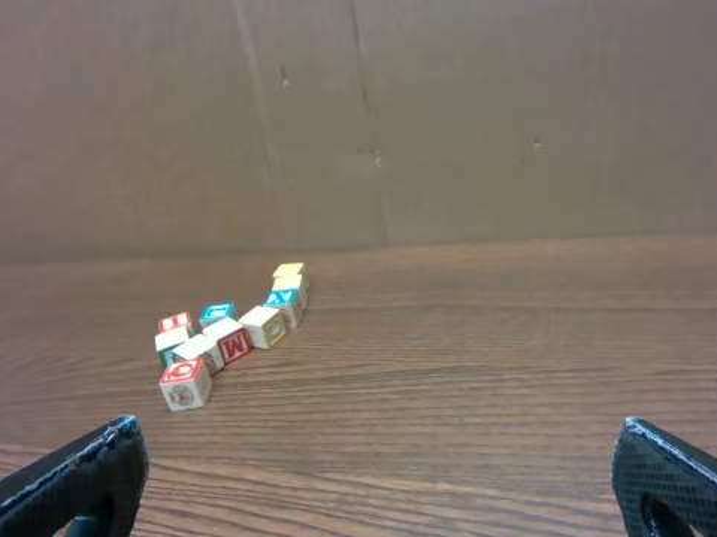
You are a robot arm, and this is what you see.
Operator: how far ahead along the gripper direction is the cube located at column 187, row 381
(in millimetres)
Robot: roughly 248 mm
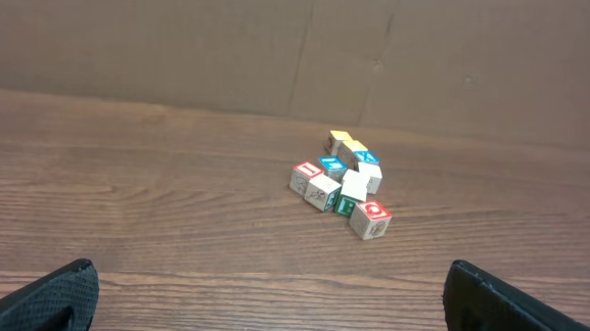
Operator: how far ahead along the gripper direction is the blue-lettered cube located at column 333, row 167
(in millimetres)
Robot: roughly 317 mm
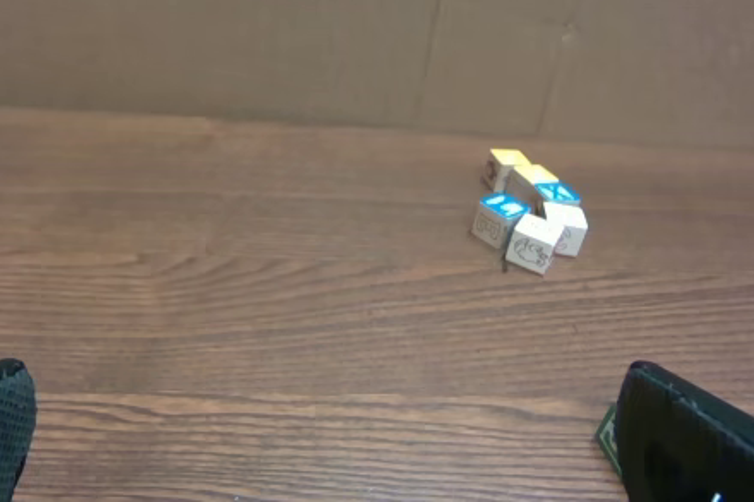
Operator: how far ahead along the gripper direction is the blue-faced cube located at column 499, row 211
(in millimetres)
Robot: roughly 307 mm
